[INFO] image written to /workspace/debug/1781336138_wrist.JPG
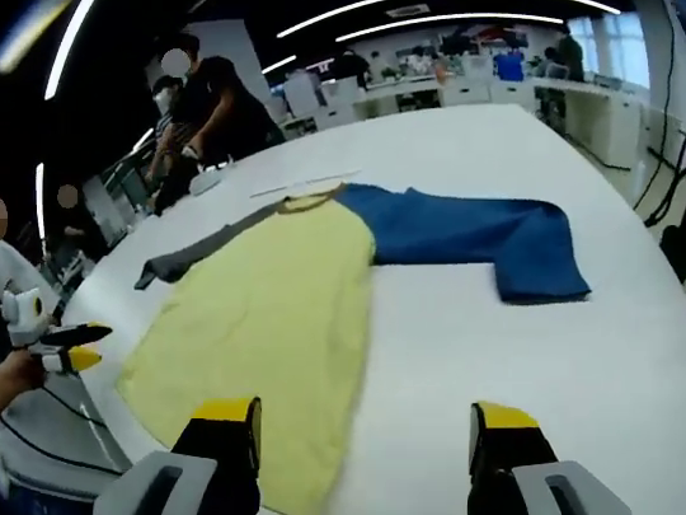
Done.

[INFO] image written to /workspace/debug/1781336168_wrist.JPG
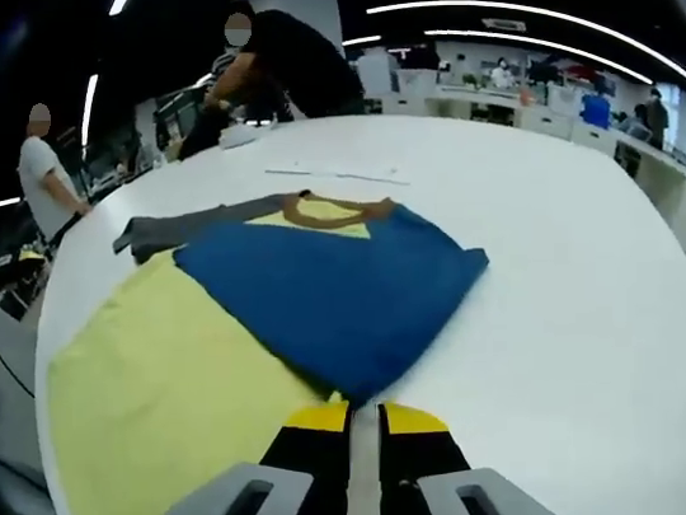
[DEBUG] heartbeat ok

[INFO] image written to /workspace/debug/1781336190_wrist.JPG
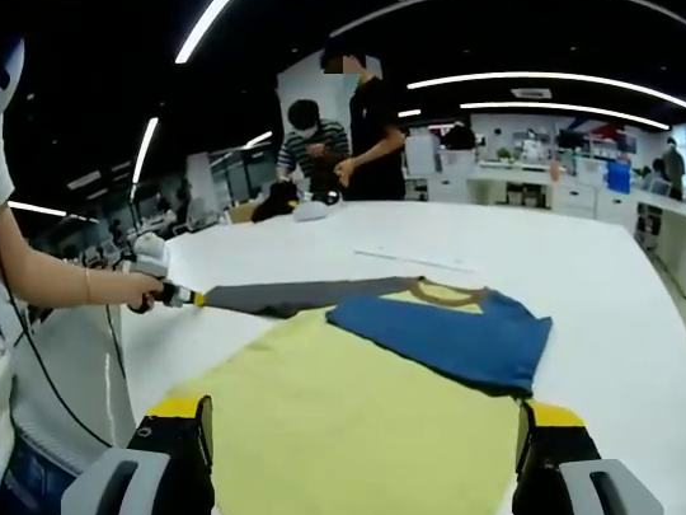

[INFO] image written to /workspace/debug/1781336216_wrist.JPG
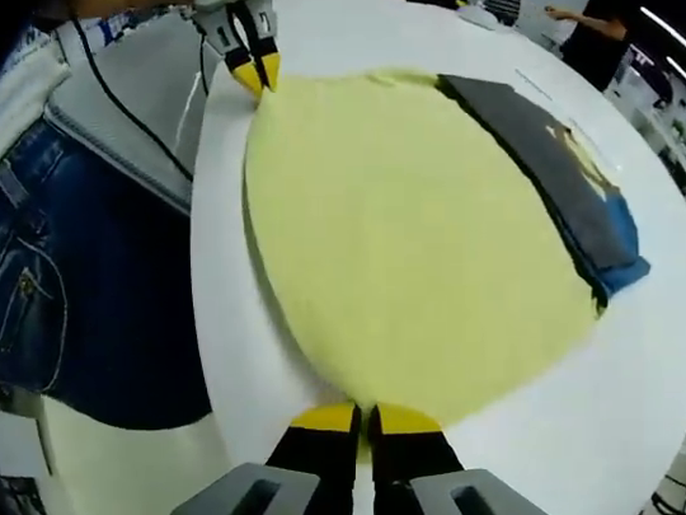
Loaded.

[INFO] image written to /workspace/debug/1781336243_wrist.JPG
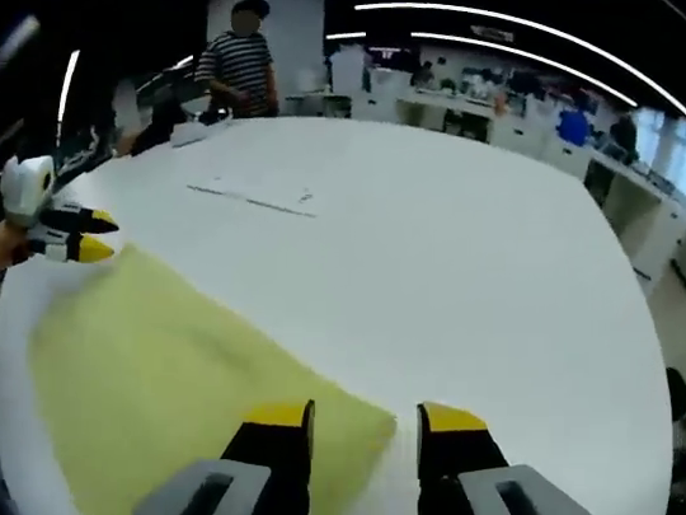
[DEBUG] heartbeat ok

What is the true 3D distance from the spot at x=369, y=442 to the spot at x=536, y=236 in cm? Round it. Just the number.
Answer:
29
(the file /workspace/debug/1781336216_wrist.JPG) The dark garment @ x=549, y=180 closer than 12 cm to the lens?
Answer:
no
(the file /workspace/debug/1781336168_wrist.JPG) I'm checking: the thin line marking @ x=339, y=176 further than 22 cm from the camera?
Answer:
yes
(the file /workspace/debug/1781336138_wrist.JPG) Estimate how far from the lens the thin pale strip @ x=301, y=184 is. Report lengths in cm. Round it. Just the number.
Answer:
54
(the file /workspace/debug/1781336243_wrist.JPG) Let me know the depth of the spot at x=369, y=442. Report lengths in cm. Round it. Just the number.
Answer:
12
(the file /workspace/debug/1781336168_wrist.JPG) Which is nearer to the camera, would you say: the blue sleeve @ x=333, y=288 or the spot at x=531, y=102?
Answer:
blue sleeve @ x=333, y=288
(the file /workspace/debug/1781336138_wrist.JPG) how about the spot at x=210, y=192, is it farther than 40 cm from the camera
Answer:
yes
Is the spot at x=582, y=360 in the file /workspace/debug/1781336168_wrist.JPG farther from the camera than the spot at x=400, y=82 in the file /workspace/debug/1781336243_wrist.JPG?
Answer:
no
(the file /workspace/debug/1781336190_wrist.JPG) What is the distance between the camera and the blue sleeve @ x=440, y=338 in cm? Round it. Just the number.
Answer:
28
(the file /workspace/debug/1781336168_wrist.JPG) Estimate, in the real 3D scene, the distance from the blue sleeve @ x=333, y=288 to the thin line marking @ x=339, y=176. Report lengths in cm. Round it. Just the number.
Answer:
26
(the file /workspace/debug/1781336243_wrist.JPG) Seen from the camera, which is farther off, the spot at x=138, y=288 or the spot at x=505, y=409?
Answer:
spot at x=138, y=288
